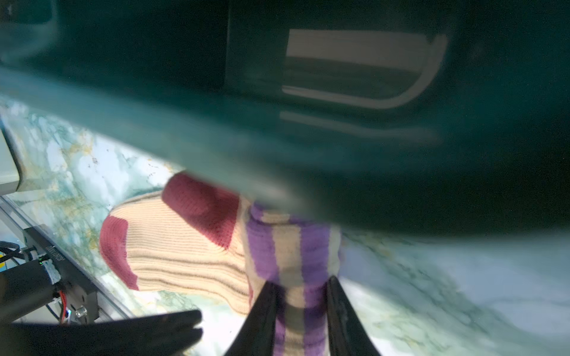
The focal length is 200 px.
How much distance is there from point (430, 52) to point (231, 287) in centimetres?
16.8

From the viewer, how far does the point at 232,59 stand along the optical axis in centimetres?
11.4

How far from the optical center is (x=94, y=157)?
20.3cm

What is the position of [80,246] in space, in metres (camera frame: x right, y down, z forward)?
(-0.285, 0.089, 0.258)

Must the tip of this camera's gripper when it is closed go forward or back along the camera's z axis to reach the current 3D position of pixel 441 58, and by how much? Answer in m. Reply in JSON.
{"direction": "back", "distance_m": 0.018}

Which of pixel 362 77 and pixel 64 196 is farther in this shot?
pixel 64 196

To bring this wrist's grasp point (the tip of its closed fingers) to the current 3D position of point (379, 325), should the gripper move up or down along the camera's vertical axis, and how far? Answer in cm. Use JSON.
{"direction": "down", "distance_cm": 2.6}

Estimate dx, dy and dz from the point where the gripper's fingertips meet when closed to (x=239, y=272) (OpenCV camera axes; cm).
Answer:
(-4.0, 1.3, 4.0)

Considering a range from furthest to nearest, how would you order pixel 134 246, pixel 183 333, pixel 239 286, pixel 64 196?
pixel 64 196 > pixel 134 246 > pixel 239 286 > pixel 183 333

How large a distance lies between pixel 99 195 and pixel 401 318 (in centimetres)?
29.3

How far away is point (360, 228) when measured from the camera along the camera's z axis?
99 millimetres

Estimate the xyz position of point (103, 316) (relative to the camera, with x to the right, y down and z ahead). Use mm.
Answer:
(-266, 181, 268)

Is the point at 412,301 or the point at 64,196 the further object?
the point at 64,196

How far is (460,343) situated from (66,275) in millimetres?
435

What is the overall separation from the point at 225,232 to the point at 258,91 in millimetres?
81

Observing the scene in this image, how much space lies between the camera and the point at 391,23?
0.081 metres

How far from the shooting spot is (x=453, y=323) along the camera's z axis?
0.091 metres

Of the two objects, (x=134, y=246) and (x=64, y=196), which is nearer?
(x=134, y=246)

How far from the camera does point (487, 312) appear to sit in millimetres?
85

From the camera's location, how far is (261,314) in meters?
0.067

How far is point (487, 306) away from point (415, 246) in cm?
3.5

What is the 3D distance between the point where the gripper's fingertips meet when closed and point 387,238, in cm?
4.8

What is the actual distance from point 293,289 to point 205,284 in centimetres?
10.6

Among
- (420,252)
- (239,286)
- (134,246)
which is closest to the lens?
(420,252)

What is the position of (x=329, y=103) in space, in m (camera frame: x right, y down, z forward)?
(0.014, -0.032, 0.097)

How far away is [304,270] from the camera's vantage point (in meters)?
0.080

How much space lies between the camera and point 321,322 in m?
0.084
